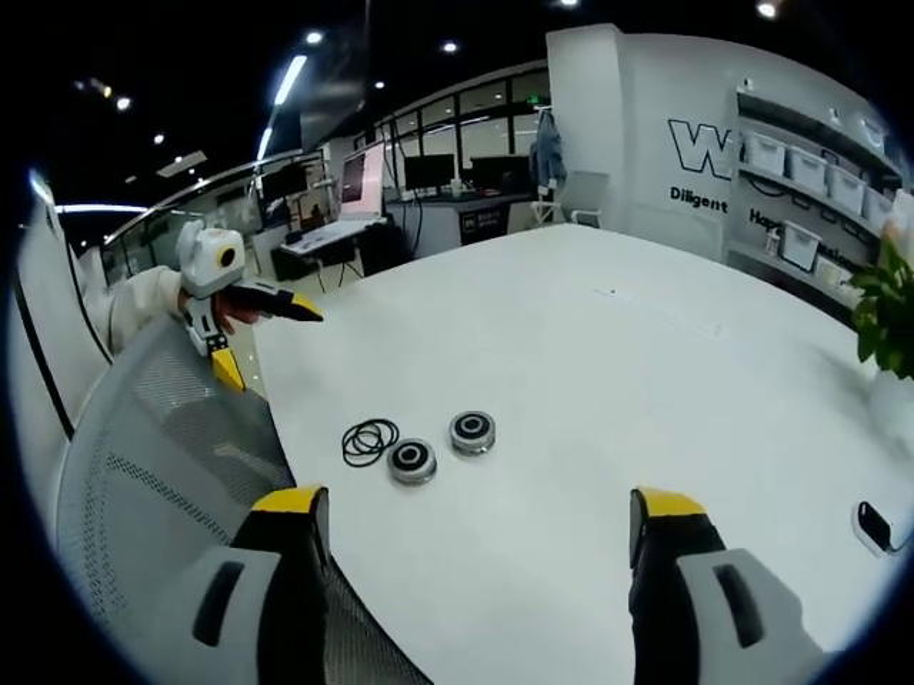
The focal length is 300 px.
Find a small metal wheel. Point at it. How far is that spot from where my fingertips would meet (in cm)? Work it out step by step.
Where the fingertips would meet: pixel (480, 488), depth ≈ 12.5 cm
Small metal wheel: pixel (471, 427), depth ≈ 26.4 cm
Forward = object depth − fingertip depth = 26.4 − 12.5 = 13.9 cm
Right of the fingertips ≈ -0.4 cm
Down from the fingertips ≈ 0.7 cm
Total distance = √(forward² + right² + down²) = √(13.9² + (-0.4)² + 0.7²) = 13.9 cm
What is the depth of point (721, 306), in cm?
47.9
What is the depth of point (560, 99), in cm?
185.8
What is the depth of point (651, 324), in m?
0.430
